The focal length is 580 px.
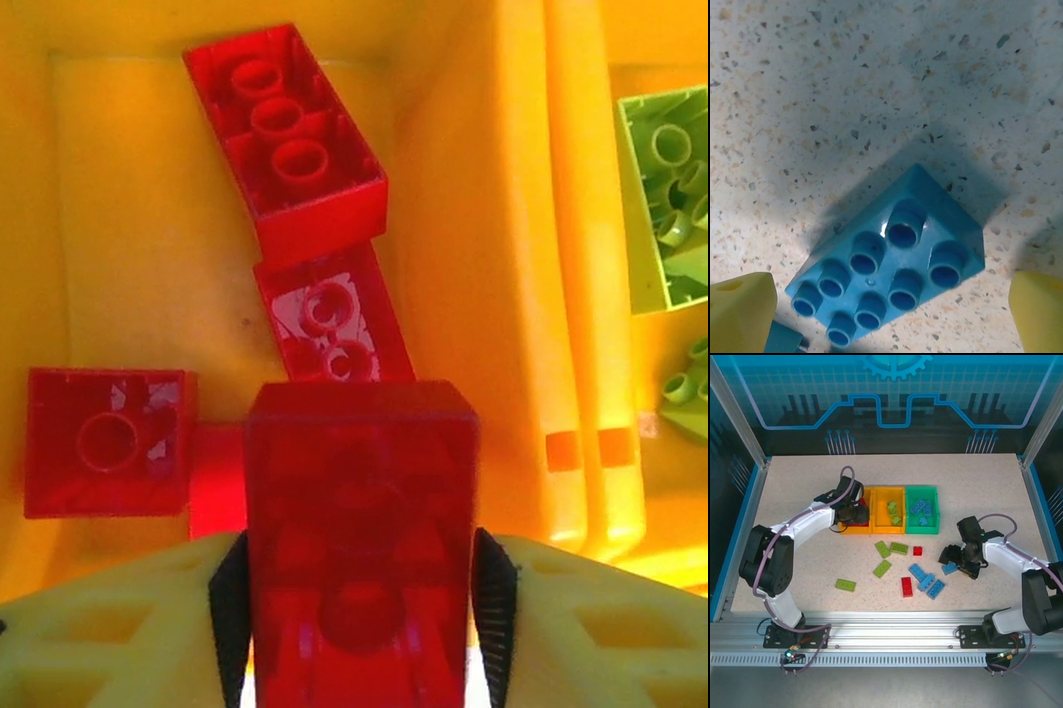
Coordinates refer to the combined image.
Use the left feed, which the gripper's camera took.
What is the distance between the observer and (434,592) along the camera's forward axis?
8.1 cm

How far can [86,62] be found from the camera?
0.533 feet

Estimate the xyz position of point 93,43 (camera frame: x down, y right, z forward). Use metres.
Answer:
(-0.086, -0.072, 0.157)

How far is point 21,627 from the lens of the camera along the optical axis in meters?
0.062

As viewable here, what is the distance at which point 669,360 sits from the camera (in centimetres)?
18.8

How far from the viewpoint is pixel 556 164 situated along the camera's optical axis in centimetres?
10.4

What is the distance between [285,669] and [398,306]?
109mm

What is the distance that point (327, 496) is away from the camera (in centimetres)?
7.9

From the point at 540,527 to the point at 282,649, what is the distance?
0.050 m

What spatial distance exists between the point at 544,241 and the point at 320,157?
0.059 m

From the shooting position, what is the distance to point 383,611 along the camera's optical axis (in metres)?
0.082

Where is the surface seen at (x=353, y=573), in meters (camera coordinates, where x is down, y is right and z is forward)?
(0.031, 0.000, 0.081)

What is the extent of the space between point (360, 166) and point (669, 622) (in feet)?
0.345

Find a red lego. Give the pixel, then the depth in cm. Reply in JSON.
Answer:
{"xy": [360, 547], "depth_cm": 8.0}

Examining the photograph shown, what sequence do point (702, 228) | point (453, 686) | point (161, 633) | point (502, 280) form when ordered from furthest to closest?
point (702, 228)
point (502, 280)
point (453, 686)
point (161, 633)

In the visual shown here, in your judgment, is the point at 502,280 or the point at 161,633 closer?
the point at 161,633

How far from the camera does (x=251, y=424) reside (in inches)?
3.00

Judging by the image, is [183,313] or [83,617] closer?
[83,617]
